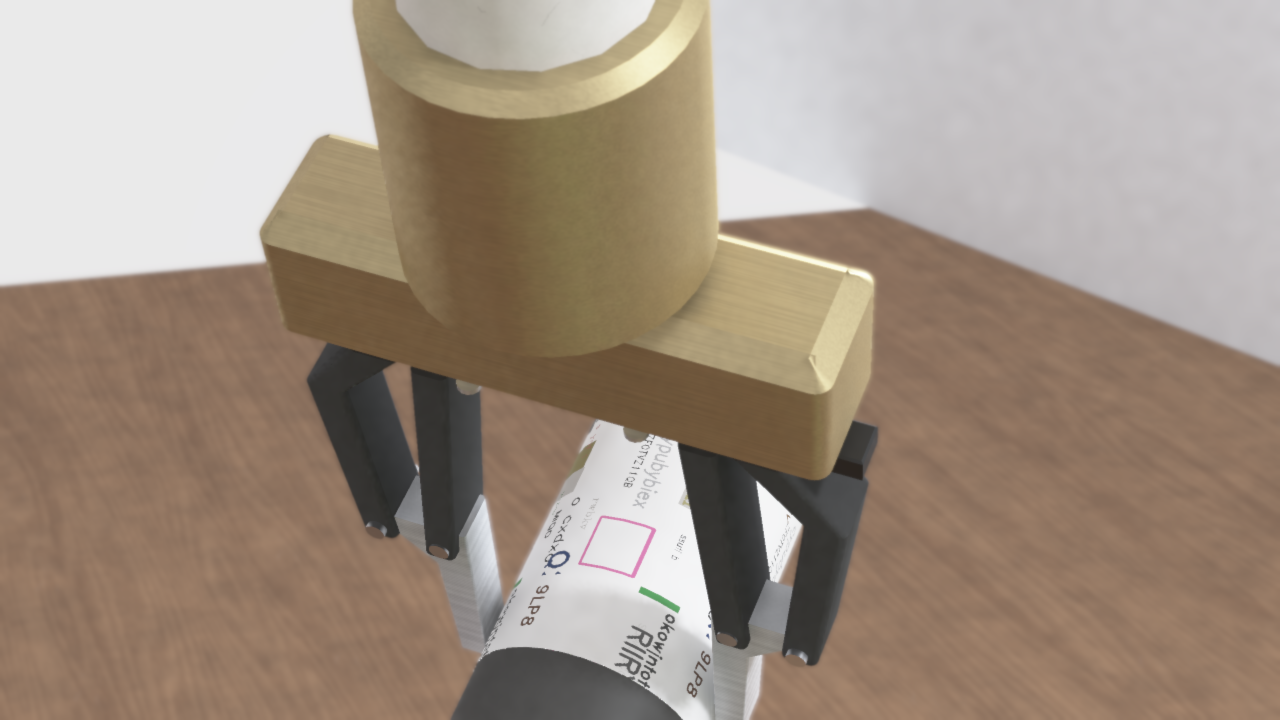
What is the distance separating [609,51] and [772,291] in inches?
2.76

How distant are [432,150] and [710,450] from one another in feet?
0.299

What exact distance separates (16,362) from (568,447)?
0.897m

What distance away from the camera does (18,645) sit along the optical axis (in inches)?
116.48

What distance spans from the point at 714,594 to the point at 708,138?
124 mm

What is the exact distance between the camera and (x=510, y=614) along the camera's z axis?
558 mm

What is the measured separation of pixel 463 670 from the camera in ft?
9.599

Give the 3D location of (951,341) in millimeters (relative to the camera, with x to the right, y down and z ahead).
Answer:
(498, -30, 4026)

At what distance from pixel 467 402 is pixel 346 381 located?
2.5cm

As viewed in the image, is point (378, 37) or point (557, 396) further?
point (557, 396)

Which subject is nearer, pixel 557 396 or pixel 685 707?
pixel 557 396

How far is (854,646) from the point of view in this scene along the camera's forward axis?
3007mm

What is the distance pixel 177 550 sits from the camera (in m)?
3.216

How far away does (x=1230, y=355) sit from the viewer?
399.5 cm

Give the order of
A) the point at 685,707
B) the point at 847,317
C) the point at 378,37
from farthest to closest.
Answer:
the point at 685,707, the point at 847,317, the point at 378,37

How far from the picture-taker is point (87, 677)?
9.474ft

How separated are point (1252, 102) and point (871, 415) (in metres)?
0.797

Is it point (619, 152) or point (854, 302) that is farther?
point (854, 302)

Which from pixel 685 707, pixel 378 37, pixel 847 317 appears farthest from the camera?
pixel 685 707

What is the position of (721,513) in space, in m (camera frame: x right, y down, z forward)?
(0.016, 0.030, 0.484)

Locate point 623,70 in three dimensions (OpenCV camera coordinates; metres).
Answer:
(-0.003, -0.044, 0.386)

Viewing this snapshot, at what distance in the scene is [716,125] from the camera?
5.057 meters

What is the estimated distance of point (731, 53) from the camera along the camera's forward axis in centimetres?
497.2
